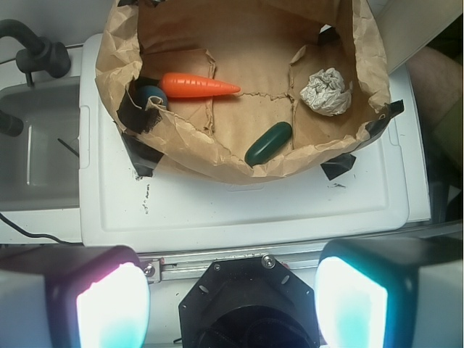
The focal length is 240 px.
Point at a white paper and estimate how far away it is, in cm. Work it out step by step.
Position in the image: (326, 90)
Edges: (312, 109), (342, 78)
Apparent span = sqrt((342 - 312)**2 + (109 - 78)**2) = 43 px
Real span ~ 4.7 cm
Distance from the camera = focal length * real span / apparent span = 240 * 4.7 / 43 = 26.2 cm
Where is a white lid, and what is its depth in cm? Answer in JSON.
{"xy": [239, 206], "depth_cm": 29.5}
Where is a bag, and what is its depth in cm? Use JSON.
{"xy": [211, 156], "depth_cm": 17.2}
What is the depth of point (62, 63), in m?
0.328
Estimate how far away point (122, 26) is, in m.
0.197
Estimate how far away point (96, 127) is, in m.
0.310
